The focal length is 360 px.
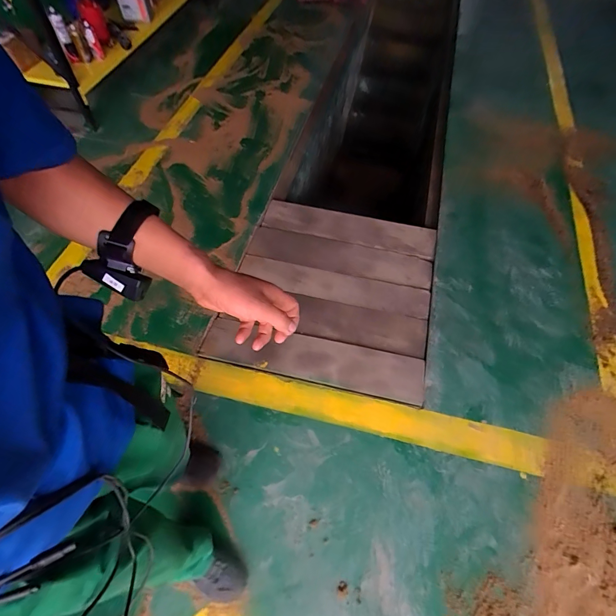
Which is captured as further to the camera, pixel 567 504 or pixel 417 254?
pixel 417 254

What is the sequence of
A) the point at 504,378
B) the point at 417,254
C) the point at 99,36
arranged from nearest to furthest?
the point at 504,378
the point at 417,254
the point at 99,36

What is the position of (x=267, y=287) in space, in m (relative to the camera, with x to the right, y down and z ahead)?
(-0.048, -0.025, 0.428)

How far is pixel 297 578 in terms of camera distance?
1056 millimetres

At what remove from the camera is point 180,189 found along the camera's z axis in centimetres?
184.7

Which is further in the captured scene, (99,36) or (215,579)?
(99,36)

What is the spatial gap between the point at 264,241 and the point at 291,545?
1.26 m

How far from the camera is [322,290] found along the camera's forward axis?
1.60 metres

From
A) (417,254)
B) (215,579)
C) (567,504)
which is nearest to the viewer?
(215,579)

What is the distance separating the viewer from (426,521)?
3.656 feet

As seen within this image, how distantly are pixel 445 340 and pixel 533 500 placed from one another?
0.60 meters

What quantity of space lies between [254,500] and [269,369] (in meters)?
0.44

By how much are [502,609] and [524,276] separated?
1.22 meters

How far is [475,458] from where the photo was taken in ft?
4.01

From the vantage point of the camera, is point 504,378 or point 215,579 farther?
point 504,378

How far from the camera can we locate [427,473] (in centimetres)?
118.9

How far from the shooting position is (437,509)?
3.714 feet

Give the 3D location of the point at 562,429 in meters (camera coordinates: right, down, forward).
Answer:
(0.894, 0.427, 1.263)

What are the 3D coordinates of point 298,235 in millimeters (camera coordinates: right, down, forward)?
(-48, -356, 1766)

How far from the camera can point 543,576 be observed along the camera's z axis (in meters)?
1.04

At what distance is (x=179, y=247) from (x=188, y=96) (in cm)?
215.0

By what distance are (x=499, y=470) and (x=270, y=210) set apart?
1441 mm

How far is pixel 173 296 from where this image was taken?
4.899ft
